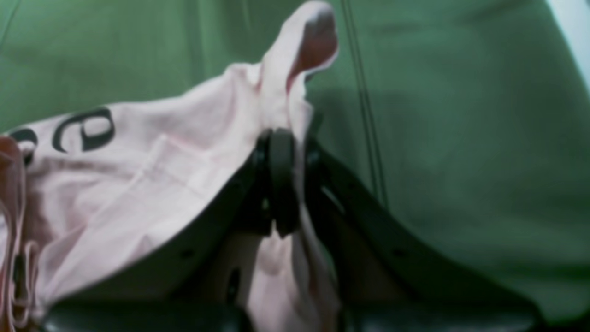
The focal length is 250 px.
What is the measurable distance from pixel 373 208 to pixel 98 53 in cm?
28.4

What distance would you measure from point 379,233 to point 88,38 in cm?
31.0

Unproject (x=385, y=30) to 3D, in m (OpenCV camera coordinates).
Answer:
(0.077, -0.116, 0.215)

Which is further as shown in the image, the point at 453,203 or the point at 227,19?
the point at 227,19

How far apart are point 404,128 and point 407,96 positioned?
0.092 ft

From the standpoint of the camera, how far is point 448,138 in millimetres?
192

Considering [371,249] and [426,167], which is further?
[426,167]

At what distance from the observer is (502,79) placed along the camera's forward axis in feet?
0.652

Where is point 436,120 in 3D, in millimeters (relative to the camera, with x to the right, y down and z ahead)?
(109, -35, 195)

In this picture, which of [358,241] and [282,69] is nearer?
[358,241]

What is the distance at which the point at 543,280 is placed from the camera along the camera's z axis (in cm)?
16.6

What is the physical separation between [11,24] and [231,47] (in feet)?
0.775

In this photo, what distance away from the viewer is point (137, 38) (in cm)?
23.2

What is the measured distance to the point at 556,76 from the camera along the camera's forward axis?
0.641 feet

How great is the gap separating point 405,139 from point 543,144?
101mm

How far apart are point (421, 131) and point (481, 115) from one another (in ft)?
0.159

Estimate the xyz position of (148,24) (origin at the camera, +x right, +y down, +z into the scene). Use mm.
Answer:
(-137, -133, 234)

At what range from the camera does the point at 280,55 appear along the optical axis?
123mm

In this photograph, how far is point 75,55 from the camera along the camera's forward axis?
0.233 meters

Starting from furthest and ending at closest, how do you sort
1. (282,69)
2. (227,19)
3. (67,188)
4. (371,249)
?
(227,19) > (67,188) > (282,69) > (371,249)

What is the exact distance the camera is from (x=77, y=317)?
1.51 inches

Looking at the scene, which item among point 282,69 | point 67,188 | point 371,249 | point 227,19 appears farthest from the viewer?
point 227,19

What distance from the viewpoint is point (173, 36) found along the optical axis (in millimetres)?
230
